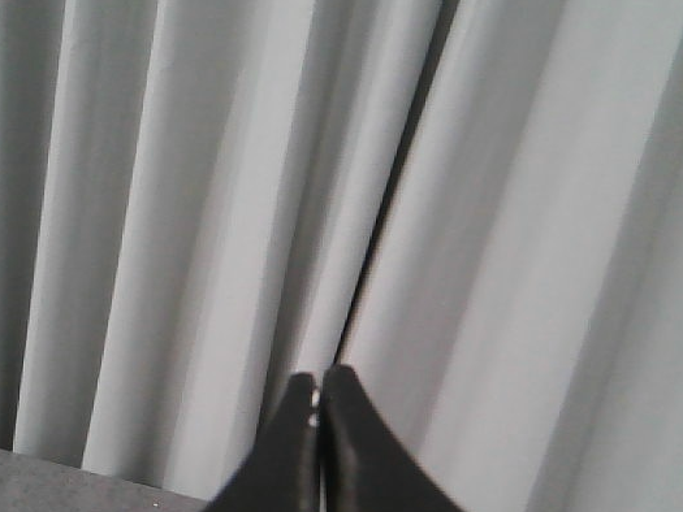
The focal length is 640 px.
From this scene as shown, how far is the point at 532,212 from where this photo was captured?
0.654 m

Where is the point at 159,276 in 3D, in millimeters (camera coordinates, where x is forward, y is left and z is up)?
(682, 196, -22)

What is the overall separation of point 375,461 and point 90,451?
28.85 inches

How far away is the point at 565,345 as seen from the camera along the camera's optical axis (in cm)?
64.9

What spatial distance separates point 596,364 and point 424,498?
64.7 cm

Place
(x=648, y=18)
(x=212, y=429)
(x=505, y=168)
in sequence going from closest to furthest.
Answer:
(x=648, y=18), (x=505, y=168), (x=212, y=429)

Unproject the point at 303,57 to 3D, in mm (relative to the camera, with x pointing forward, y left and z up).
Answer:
(602, 36, 187)

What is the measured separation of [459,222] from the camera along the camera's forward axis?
66.6 centimetres

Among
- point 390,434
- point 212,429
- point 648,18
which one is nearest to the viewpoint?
point 390,434

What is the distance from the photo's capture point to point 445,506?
0.237 ft

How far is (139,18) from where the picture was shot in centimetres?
63.8

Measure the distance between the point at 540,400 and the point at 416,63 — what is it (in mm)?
360

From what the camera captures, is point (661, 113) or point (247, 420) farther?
point (247, 420)

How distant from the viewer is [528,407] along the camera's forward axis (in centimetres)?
67.3

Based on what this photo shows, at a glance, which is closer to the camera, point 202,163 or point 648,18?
point 648,18

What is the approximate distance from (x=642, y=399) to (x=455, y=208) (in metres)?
0.276

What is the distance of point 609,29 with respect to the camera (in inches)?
23.66

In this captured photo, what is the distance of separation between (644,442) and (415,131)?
1.308 feet

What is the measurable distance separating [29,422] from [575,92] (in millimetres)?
683

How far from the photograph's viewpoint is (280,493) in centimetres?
7.5

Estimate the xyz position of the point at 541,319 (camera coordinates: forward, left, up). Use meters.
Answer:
(0.658, -0.201, -0.063)

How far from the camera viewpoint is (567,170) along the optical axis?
24.95 inches
